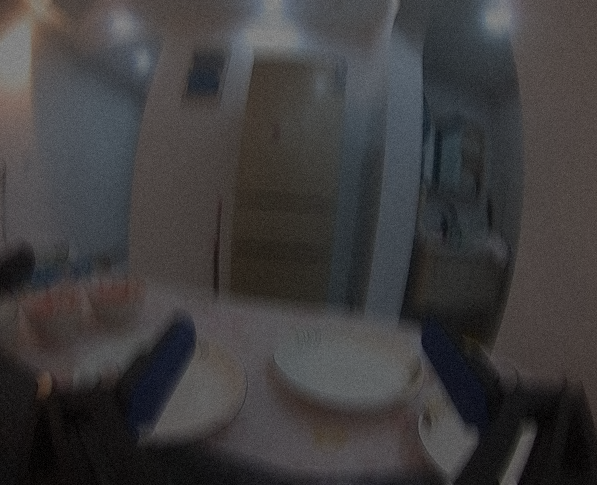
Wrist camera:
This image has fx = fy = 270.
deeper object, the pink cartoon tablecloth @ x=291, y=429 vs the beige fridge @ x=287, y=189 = The beige fridge
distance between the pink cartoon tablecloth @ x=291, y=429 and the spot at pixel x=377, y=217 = 4.5 feet
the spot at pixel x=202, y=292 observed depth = 6.1 feet
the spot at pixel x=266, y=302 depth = 4.7 feet
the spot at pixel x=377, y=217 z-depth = 4.9 feet
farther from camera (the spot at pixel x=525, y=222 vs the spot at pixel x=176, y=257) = The spot at pixel x=176, y=257
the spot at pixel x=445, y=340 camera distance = 0.3 feet
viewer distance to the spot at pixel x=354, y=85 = 5.9 feet
